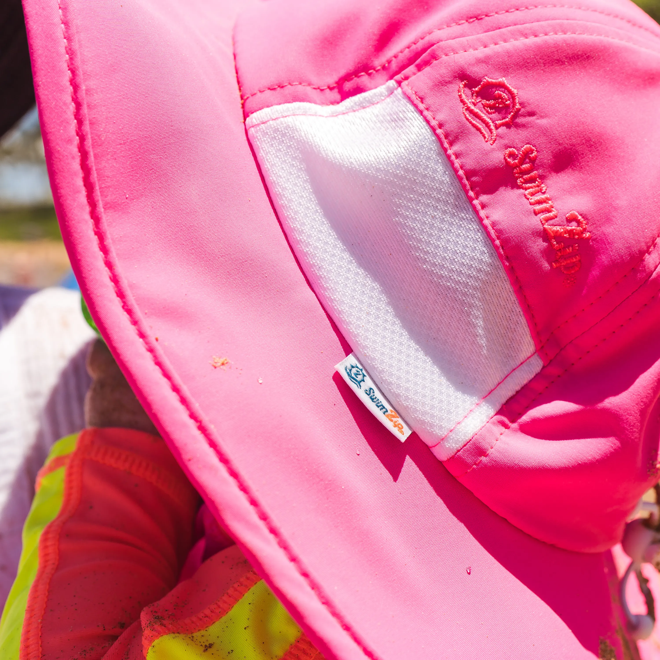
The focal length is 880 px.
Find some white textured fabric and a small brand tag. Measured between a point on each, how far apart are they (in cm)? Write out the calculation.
White textured fabric: at (396, 259), depth ~ 29.5 cm
Small brand tag: at (372, 396), depth ~ 29.2 cm
Offset across the image ~ 4.7 cm
Depth offset = 29.5 - 29.2 = 0.3 cm
Distance = sqrt(offset across the image**2 + depth offset**2) = sqrt(4.7**2 + 0.3**2) = 4.7 cm
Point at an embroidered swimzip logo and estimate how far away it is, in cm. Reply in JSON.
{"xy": [548, 212], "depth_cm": 28.6}
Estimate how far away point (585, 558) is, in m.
0.34
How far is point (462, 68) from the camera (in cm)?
28.6
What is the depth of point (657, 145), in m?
0.29
